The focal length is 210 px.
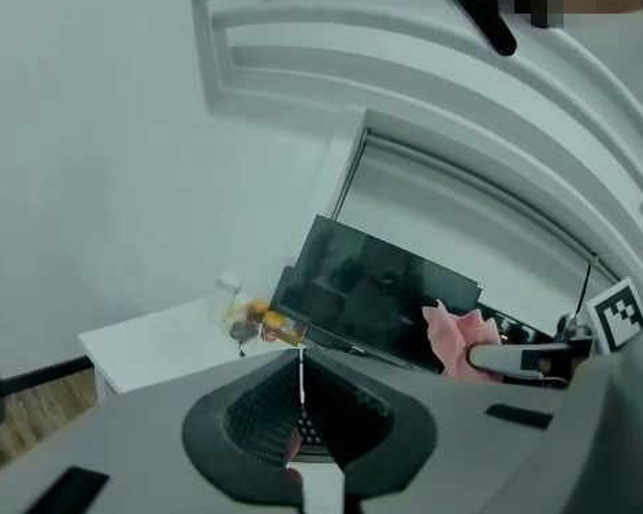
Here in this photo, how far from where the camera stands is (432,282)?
0.637m

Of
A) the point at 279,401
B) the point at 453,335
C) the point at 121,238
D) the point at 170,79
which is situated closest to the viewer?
the point at 279,401

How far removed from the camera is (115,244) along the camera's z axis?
2.488 ft

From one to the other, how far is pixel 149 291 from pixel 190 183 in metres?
0.681

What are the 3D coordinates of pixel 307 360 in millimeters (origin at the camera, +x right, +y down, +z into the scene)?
(-6, 52, 97)

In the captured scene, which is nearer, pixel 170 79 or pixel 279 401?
pixel 279 401

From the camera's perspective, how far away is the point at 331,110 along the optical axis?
86.2 cm

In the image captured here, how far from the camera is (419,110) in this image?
807mm

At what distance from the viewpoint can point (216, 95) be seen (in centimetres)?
91.4

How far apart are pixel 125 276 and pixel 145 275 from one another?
0.121 m

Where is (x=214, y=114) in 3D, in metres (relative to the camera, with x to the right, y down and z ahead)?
(-0.594, -0.818, 0.929)

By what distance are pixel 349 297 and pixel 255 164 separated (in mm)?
742

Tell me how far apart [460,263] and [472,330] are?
0.970 metres

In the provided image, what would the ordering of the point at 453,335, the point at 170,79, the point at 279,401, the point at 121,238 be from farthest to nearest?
the point at 121,238, the point at 170,79, the point at 453,335, the point at 279,401

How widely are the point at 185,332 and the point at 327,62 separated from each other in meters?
1.303

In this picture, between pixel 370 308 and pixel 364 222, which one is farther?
pixel 364 222

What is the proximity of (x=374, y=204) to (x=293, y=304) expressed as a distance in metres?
0.666

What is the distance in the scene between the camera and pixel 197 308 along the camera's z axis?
65.7 cm

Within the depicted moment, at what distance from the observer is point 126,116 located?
532 mm

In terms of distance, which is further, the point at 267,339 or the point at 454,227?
the point at 454,227

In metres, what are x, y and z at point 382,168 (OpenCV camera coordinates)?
(0.330, -0.466, 1.034)

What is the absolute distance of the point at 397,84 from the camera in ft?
2.596

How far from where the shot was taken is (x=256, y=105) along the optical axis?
0.905m
